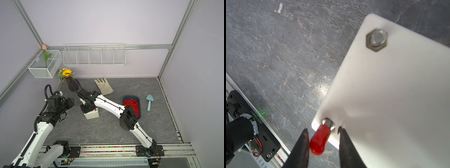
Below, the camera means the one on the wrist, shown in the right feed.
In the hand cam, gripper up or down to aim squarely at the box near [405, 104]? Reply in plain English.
Nudge it up.
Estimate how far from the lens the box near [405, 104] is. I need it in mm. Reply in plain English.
About 79 millimetres.
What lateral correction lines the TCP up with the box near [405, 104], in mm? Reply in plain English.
58 millimetres right, roughly.
